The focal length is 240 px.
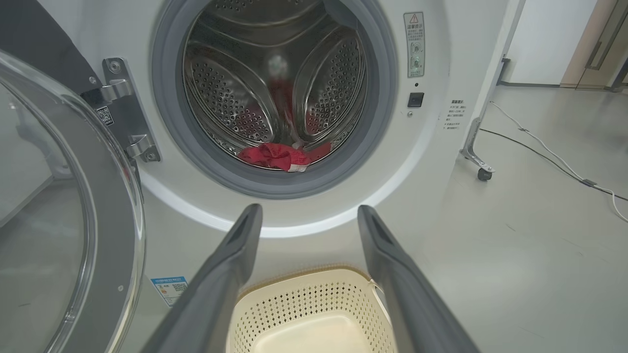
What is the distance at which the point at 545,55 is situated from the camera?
2.340 meters

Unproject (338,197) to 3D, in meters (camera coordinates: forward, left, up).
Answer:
(0.417, -0.045, -0.041)

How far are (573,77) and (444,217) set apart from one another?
3.184 metres

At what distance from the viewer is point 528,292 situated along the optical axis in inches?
22.17

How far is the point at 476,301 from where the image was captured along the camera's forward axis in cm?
54.4

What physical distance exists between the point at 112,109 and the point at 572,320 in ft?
3.060

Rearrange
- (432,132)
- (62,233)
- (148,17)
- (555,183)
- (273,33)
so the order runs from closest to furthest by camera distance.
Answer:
(62,233), (148,17), (432,132), (273,33), (555,183)

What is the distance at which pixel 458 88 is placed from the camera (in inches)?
12.56

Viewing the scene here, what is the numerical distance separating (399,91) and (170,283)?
0.520 metres

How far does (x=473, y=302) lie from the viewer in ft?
1.785

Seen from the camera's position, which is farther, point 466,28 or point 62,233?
point 466,28

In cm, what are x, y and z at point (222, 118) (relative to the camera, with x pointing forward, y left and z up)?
(66.3, 25.3, 15.4)

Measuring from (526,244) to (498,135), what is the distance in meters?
0.950

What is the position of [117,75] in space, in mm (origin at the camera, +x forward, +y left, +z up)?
(267, 227, 115)

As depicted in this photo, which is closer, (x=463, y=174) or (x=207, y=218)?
(x=207, y=218)

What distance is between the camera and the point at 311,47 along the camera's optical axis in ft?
1.796

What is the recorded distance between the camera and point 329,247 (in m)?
0.453

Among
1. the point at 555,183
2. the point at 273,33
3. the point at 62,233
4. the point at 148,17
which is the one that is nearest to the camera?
the point at 62,233

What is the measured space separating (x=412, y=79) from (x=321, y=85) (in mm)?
326

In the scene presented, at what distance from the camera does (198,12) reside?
9.88 inches

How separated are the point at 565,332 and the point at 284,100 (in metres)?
0.847

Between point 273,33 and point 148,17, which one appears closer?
point 148,17

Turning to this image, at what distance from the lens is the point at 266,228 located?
42.5cm
